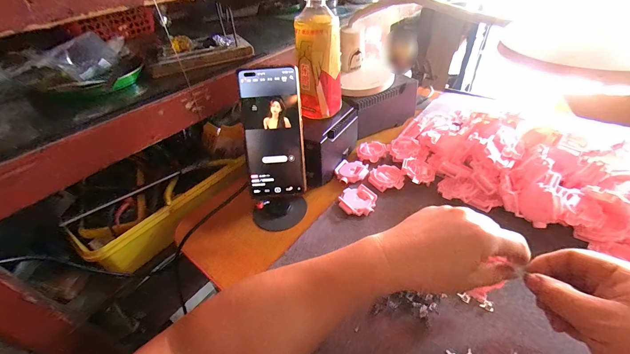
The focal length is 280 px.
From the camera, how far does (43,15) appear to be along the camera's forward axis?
28.9 cm

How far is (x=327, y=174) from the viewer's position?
44.9 cm

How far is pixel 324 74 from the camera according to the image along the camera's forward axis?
418mm

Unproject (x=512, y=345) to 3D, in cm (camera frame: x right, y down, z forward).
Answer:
(18.9, 16.1, 26.5)

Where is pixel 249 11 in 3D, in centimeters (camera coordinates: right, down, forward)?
(-15.9, -39.8, 66.7)

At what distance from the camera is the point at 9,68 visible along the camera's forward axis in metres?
0.432

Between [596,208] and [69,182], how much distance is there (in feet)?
2.008

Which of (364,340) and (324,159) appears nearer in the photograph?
(364,340)

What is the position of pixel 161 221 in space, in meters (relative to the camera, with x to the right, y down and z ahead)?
(-0.237, 0.069, 0.430)

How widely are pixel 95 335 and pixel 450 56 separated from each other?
4.077 ft

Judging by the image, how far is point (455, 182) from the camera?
16.04 inches

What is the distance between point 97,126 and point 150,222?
0.166 meters

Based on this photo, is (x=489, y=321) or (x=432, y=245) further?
(x=489, y=321)

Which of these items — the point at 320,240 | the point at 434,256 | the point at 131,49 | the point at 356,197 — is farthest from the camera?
the point at 131,49

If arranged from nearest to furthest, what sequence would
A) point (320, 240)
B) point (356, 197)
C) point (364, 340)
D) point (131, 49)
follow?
point (364, 340) → point (320, 240) → point (356, 197) → point (131, 49)

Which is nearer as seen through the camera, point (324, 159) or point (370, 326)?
point (370, 326)

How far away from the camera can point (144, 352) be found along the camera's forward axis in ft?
0.790

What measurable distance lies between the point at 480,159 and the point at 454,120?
0.193 metres

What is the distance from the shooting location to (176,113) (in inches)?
14.39

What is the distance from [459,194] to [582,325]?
0.680ft

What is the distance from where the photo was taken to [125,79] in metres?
0.373

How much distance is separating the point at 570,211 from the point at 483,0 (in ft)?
5.053

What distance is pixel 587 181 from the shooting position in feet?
1.211
